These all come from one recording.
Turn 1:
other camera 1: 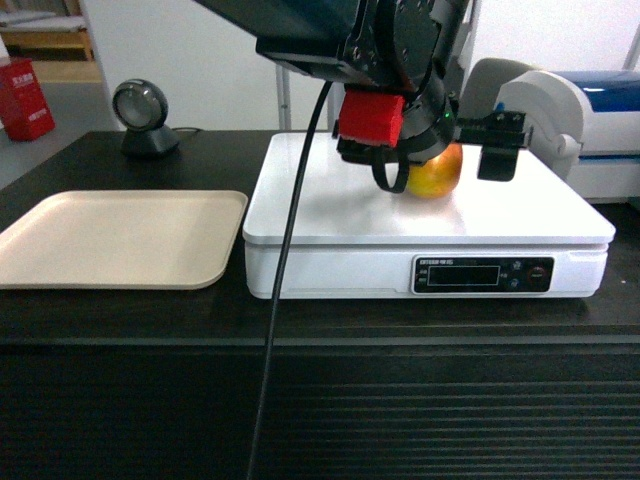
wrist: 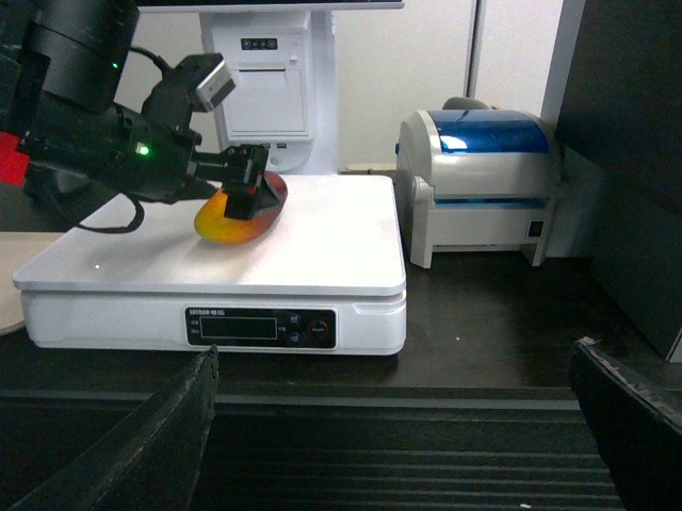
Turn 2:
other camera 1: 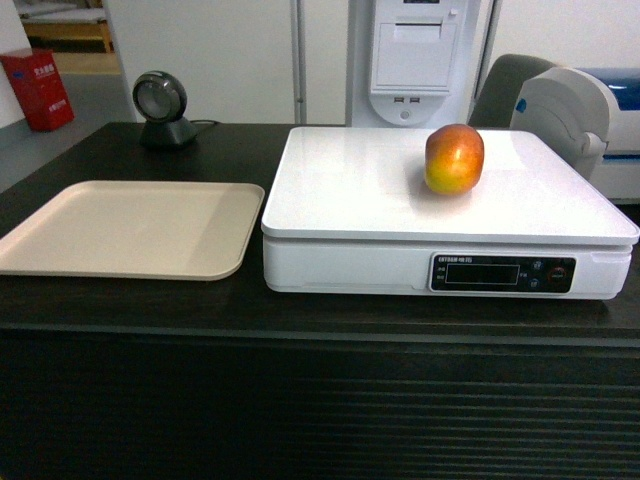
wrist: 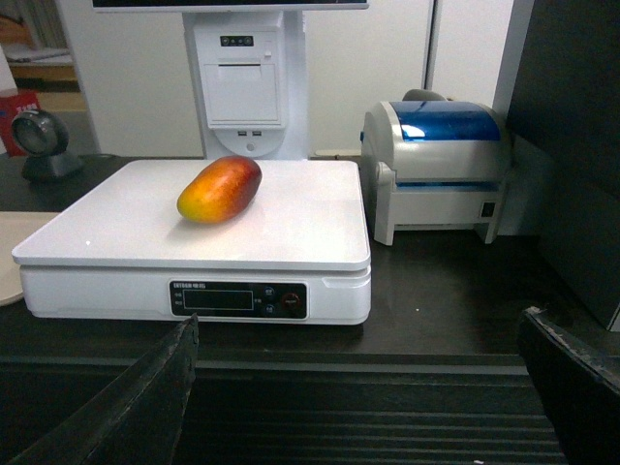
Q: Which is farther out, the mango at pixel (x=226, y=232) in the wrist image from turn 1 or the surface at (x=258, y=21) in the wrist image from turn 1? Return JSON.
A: {"estimate": "surface at (x=258, y=21) in the wrist image from turn 1"}
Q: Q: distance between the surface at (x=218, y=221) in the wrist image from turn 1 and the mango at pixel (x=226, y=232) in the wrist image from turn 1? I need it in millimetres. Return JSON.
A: {"estimate_mm": 12}
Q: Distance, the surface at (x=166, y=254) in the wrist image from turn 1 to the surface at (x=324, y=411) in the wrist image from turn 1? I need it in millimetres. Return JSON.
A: {"estimate_mm": 209}
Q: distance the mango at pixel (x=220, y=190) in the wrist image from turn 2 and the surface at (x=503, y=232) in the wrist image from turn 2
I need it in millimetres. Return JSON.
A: {"estimate_mm": 408}
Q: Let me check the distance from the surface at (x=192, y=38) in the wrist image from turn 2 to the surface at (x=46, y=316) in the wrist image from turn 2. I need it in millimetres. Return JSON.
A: {"estimate_mm": 420}
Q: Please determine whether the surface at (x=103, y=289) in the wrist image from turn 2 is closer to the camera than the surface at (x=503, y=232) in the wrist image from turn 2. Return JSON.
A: {"estimate": true}
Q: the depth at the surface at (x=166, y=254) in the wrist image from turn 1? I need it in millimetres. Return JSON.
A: {"estimate_mm": 411}
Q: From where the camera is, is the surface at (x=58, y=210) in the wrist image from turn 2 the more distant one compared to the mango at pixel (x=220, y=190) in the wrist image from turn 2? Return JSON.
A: {"estimate": true}
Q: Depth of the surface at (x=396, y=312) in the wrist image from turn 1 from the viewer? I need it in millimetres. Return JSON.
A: {"estimate_mm": 378}
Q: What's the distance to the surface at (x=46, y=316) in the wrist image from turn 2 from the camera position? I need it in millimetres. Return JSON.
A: {"estimate_mm": 400}
